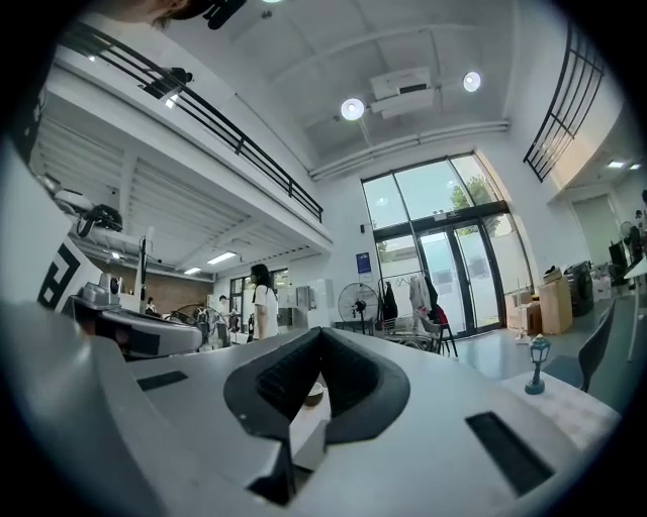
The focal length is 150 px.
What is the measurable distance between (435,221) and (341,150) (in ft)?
11.248

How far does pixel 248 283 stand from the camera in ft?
18.004

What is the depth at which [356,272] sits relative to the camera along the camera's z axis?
3614mm

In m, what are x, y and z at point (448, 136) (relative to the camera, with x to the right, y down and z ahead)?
(3.314, -3.206, 2.787)

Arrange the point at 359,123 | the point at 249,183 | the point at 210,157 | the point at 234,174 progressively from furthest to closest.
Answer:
the point at 359,123
the point at 249,183
the point at 234,174
the point at 210,157

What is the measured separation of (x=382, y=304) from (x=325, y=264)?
1.758 metres

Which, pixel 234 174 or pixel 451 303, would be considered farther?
pixel 451 303

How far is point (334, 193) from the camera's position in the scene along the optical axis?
4447 mm

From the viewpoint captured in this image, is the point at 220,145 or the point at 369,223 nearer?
the point at 220,145

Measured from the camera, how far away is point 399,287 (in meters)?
3.145

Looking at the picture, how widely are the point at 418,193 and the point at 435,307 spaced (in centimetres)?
284.5

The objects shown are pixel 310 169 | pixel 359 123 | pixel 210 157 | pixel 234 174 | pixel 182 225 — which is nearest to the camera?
pixel 210 157

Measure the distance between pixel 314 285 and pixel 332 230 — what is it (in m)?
1.554

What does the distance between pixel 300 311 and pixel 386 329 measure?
1965 millimetres

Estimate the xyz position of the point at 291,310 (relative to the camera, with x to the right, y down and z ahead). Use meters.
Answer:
(-0.771, 1.284, 3.508)

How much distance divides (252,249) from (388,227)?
3.747m

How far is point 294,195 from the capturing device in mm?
3348

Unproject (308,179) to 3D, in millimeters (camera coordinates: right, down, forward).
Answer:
(-465, -2373, 4399)

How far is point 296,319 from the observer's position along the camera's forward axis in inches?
137.25

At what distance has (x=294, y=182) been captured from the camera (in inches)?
130.16

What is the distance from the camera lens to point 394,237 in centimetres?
354.0

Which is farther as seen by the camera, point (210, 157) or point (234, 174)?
point (234, 174)

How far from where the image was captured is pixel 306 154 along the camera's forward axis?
4104 millimetres
